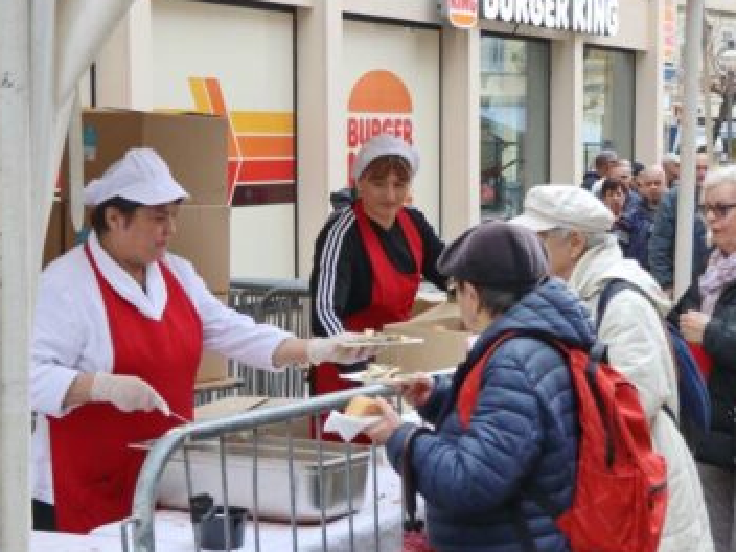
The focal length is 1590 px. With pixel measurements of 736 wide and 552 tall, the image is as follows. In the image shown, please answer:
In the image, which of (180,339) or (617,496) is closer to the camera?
(617,496)

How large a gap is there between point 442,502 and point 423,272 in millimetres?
2570

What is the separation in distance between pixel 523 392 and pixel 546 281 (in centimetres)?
40

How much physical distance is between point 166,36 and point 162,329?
9188 millimetres

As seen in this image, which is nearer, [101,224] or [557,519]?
[557,519]

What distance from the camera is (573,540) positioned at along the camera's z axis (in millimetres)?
3791

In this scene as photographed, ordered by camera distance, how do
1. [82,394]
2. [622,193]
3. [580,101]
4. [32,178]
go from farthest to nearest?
[580,101]
[622,193]
[82,394]
[32,178]

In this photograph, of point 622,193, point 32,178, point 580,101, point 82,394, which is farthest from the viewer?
point 580,101

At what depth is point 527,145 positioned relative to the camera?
67.6 ft

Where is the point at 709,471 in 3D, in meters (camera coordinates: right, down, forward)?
(1.17, 0.67, 5.39)

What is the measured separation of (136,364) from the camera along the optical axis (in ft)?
14.6

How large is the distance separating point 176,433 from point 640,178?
938 cm

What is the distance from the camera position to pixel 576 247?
189 inches

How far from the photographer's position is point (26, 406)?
3368mm

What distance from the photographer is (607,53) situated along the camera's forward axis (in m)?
22.6

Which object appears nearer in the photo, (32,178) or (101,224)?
(32,178)

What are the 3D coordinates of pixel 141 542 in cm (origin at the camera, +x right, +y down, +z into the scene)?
(-48, 56, 340)

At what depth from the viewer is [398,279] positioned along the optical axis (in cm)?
602

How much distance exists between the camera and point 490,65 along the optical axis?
19.1 metres

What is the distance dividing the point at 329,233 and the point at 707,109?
6.46 ft

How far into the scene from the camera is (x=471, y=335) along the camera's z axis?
536 centimetres

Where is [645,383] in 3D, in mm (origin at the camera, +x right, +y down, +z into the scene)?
(784, 305, 4471)

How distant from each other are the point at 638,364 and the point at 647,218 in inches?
326
